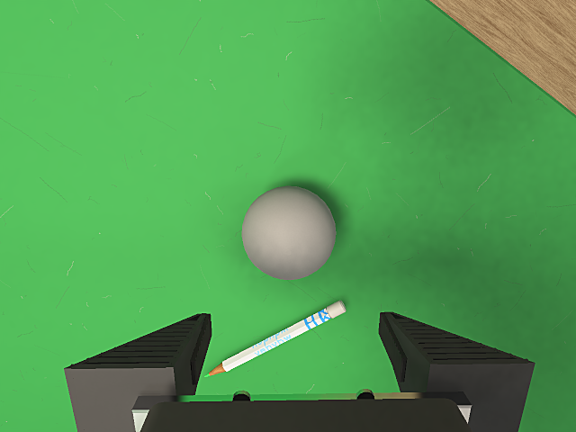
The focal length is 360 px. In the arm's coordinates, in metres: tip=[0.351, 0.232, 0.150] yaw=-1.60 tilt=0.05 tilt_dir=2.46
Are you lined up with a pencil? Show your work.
Pencil: at (280, 337)
Where the gripper would land: (294, 266)
Gap right in the image ≈ -0.010 m
Gap up in the image ≈ -0.083 m
Image right, in the arm's axes = (cos(yaw), sin(yaw)) = (cos(-1.60), sin(-1.60)) = (-0.029, -1.000)
Image up, in the arm's axes = (-sin(yaw), cos(yaw)) = (1.000, -0.029)
Move = gap right · image right + gap up · image up = -0.010 · (-0.029, -1.000) + (-0.083) · (1.000, -0.029) = (-0.083, 0.012) m
Goal = tip + move = (0.351, 0.232) + (-0.083, 0.012) = (0.268, 0.244) m
Length of the move = √((-0.083)² + 0.012²) = 0.084 m
Lined up (within 0.02 m)? 0.084 ≥ 0.02, so no
